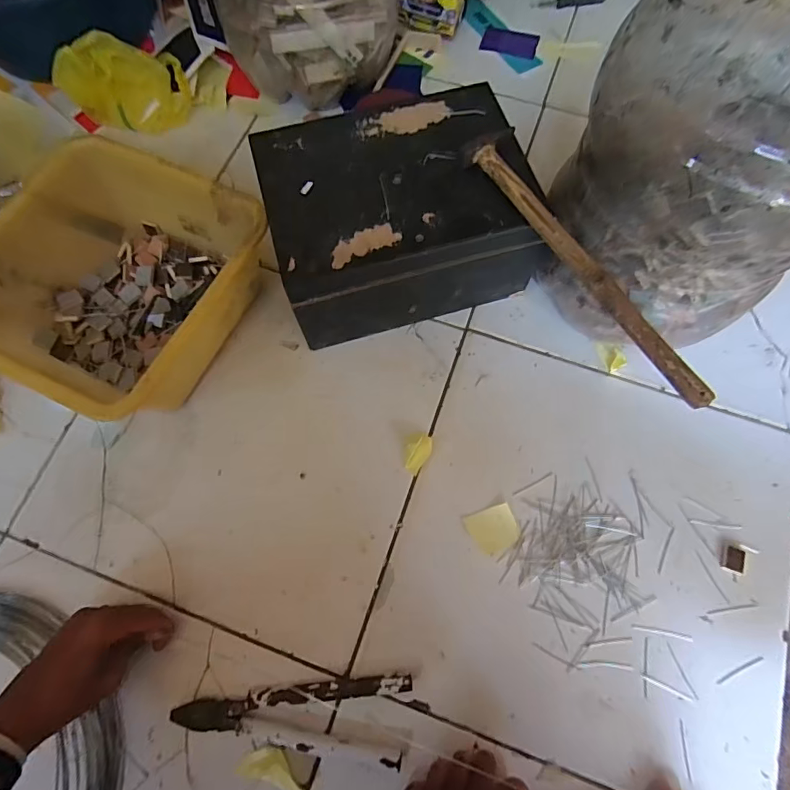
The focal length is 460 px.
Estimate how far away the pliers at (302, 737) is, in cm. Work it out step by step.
Edge pixels: (171, 710), (405, 755)
True span across the line of sight ≈ 22.3 cm
Span in the image = √((405 − 171)² + (755 − 710)²) = 238 px
Depth = focal length × true span / span in the image = 460 × 22.3 / 238 = 43.1 cm
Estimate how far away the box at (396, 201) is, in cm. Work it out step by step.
Edge pixels: (274, 251), (541, 187)
True span across the line of sight ≈ 31.8 cm
Span in the image = √((541 − 274)² + (251 − 187)²) = 275 px
Depth = focal length × true span / span in the image = 460 × 31.8 / 275 = 53.2 cm
